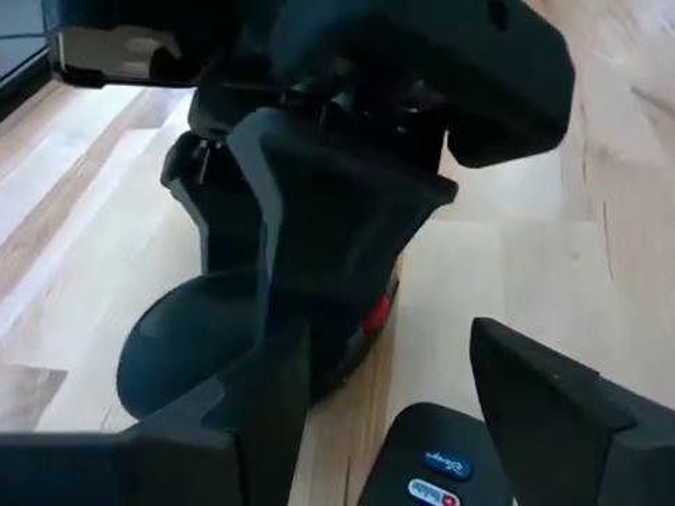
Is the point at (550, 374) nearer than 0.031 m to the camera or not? nope
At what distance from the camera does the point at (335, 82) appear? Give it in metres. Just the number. 0.102
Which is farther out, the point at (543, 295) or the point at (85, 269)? point at (85, 269)
